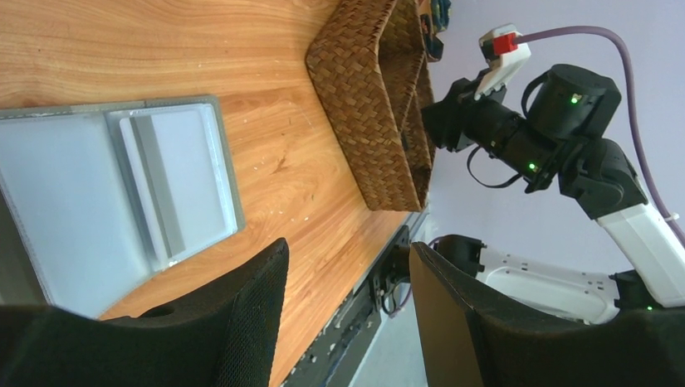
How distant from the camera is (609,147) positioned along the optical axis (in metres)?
0.38

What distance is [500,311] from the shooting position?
2.84 inches

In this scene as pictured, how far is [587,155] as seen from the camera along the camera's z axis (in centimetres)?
37.5

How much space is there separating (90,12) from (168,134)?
0.234 ft

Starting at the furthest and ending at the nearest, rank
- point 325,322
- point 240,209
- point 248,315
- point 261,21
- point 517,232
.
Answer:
point 517,232, point 325,322, point 261,21, point 240,209, point 248,315

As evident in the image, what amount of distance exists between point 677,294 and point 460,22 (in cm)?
60.2

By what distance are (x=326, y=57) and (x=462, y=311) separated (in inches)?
13.24

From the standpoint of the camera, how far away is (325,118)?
421 millimetres

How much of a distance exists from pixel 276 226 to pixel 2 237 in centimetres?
20.3

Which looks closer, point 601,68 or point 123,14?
point 123,14

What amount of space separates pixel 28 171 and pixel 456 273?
0.17m

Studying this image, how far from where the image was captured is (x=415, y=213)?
2.590 ft

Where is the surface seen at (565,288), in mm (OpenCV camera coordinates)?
(320, 137, 500)

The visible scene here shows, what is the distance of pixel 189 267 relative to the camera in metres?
0.25

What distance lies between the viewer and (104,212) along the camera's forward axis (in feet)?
0.61

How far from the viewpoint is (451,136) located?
1.531 ft

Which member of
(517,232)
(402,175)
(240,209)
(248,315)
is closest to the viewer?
(248,315)

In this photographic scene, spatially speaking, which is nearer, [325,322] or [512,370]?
[512,370]

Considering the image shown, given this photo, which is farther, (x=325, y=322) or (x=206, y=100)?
(x=325, y=322)

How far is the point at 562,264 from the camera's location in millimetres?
809

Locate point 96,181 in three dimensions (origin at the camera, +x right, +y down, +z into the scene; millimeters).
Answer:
(-125, -6, 184)

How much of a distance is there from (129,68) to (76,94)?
3.5 cm

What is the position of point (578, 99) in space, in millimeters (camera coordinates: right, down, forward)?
(228, -91, 338)
